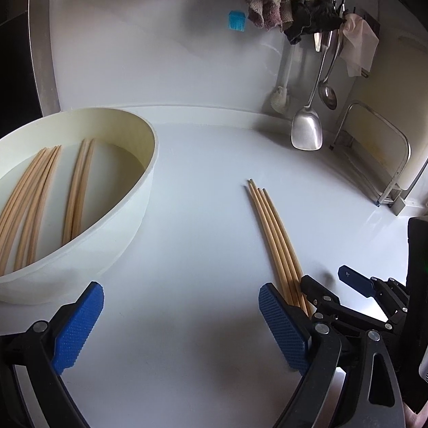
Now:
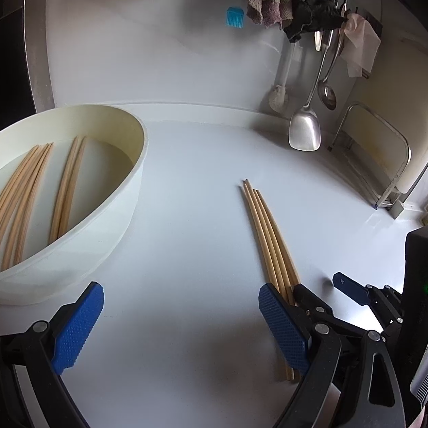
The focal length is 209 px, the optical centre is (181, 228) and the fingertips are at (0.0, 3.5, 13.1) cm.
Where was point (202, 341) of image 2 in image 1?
[203, 338]
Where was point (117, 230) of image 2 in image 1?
[131, 230]
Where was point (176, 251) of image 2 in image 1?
[186, 249]
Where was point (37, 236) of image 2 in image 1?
[50, 235]
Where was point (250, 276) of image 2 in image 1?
[257, 271]
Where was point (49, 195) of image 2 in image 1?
[60, 196]
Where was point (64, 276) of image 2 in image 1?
[79, 275]
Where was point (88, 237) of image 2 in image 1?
[104, 236]
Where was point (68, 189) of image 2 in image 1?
[80, 190]
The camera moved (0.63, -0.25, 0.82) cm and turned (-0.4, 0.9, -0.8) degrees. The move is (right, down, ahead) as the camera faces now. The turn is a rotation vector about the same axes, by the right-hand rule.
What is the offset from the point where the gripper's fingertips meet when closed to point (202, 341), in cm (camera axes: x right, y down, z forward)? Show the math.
Match in image 1: (203, 338)
Lens distortion: too large to triangulate
Depth ≈ 15.0 cm
Right of the camera ≈ 1.6 cm
Down from the camera ≈ 9.2 cm
From the fingertips = (right, down, depth) - fingertips = (1.6, 9.2, 15.0) - (0.0, 3.5, 13.1) = (1.6, 5.7, 1.9) cm
Would the fingertips close on that exact spot? no
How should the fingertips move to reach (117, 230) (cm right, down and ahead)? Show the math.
Match in image 1: (131, 230)
Lens distortion: small
Corrected for the turn = (131, 230) rotated by (0.4, -0.9, 0.8) degrees = (128, 228)
Shift in x = 128 - 117 = 11 px
Pixels from centre = 128 - 181 = -53 px
Depth = (focal length · move right - pixels from centre · move ahead) / shift = (209 · 0.63 - (-53) · 0.82) / 11 = (131.67 - (-43.46)) / 11 = 175.13 / 11 = 15.9 cm
Right of the camera = (x - centre x) · depth / focal length = (117 - 181) · 15.9 / 209 = -4.9 cm
Down from the camera = (y - centre y) · depth / focal length = (230 - 228) · 15.9 / 209 = 0.2 cm
From the fingertips = (right, down, depth) - fingertips = (-4.9, 0.2, 15.9) - (0.0, 3.5, 13.1) = (-4.9, -3.3, 2.8) cm
Would the fingertips close on that exact spot? no
